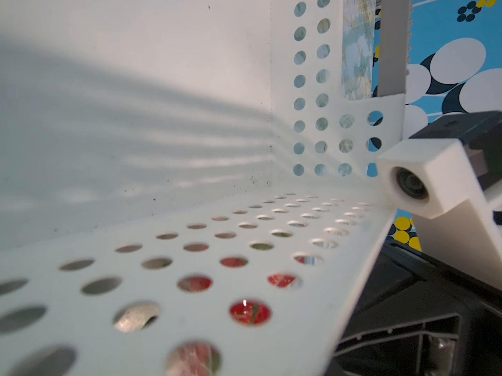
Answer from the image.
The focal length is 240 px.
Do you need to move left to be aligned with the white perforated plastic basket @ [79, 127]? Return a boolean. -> true
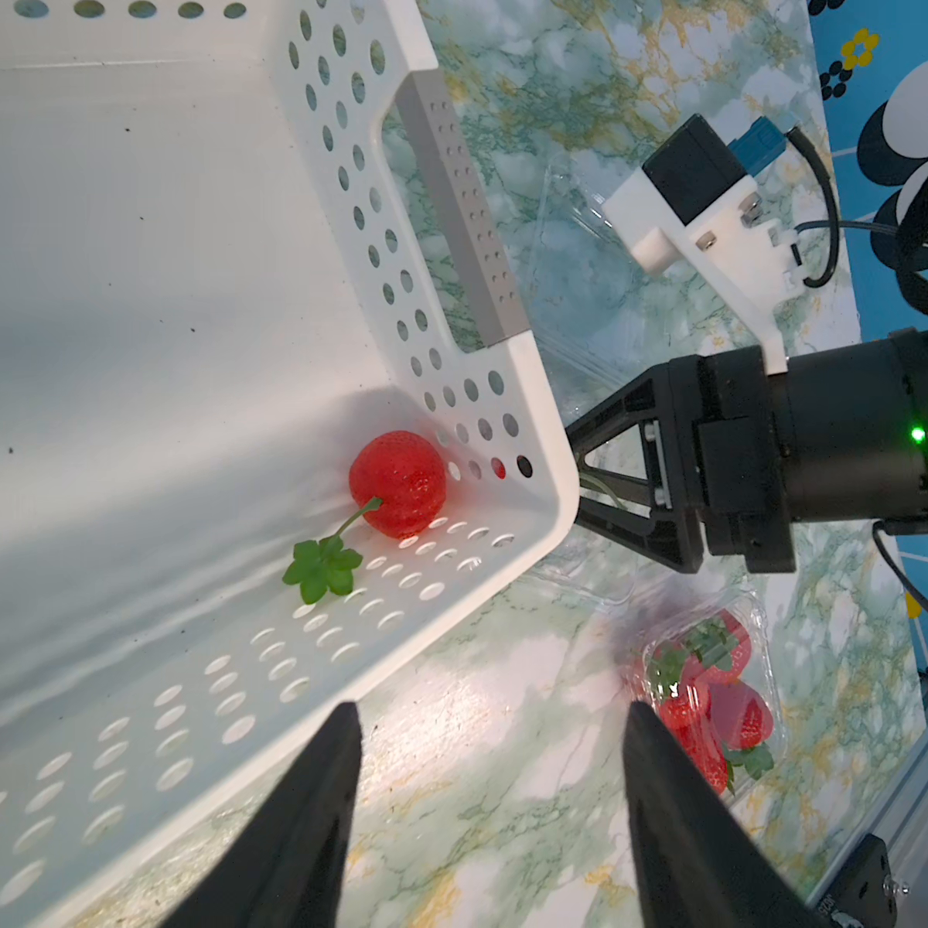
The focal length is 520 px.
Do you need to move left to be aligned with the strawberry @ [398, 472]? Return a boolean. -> true
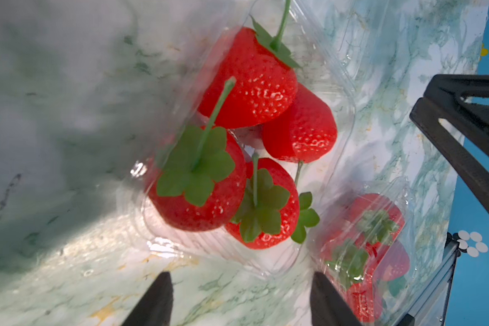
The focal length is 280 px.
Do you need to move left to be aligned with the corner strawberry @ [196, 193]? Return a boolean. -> true
